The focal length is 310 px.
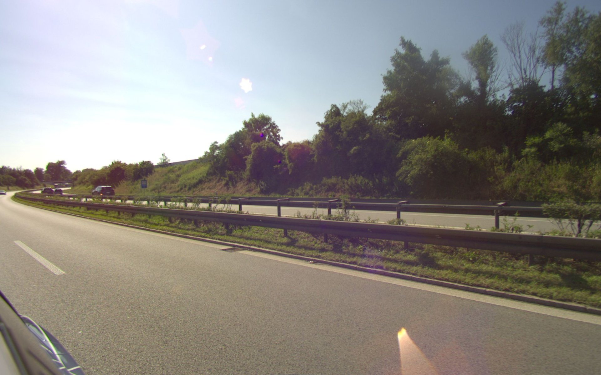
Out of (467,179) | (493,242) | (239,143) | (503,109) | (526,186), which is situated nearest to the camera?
(493,242)

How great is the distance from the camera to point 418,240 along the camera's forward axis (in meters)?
5.63

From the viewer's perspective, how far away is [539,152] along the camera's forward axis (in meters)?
20.1

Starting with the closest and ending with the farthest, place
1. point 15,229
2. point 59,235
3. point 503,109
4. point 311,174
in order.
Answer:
1. point 59,235
2. point 15,229
3. point 503,109
4. point 311,174

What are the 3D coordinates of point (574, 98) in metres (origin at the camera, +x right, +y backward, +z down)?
(18.57, -20.79, -5.67)

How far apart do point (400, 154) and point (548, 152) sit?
8.84 metres

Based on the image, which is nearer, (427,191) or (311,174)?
(427,191)

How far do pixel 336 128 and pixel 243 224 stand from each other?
2280 cm

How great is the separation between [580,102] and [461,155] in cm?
734

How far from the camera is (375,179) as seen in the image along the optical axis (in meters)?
25.4

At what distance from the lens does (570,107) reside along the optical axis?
75.2ft

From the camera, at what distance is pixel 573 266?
15.5 feet

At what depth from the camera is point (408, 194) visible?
23.2 m

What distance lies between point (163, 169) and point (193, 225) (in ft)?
214

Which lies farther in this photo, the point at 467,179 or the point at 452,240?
the point at 467,179

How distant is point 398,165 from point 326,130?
860 centimetres

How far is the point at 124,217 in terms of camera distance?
53.3 feet

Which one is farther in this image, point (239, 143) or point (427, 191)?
point (239, 143)

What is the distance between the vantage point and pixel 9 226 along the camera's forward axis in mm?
14695

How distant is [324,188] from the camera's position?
1133 inches

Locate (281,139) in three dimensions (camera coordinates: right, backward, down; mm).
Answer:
(-2261, -49929, -7347)

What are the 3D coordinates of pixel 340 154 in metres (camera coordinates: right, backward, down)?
(4.14, -29.32, -2.90)

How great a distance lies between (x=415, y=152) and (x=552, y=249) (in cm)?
1920
